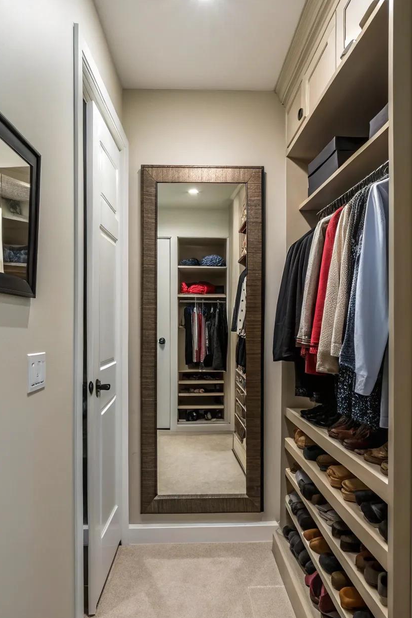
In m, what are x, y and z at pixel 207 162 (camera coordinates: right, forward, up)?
(0.01, 2.41, 0.86)

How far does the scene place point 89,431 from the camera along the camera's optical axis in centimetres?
171

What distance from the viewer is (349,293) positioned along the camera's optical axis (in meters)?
1.29

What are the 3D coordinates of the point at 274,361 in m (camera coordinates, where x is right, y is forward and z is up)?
(0.39, 2.24, -0.30)

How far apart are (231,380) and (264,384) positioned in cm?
20

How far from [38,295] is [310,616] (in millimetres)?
1597

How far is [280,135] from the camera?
2434 mm

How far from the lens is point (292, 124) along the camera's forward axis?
7.46 feet

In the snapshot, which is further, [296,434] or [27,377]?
[296,434]

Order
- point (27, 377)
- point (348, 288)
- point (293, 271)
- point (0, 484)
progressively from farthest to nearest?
point (293, 271) > point (348, 288) > point (27, 377) > point (0, 484)

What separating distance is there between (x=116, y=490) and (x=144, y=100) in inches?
89.9

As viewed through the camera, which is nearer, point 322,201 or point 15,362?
point 15,362

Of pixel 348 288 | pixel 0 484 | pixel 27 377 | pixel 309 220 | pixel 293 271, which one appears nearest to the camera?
pixel 0 484

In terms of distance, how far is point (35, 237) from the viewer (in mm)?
1084

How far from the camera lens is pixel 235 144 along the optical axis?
2.42 metres

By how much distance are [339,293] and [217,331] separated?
1.15m

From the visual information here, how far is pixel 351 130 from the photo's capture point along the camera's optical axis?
1945mm

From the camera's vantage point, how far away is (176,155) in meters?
2.40

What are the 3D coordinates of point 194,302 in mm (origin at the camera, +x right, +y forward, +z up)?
(-70, 2375, 37)

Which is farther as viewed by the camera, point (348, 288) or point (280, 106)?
point (280, 106)

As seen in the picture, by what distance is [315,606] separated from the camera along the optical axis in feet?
5.14

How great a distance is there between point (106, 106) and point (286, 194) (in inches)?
42.2

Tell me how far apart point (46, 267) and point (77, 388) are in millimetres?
503
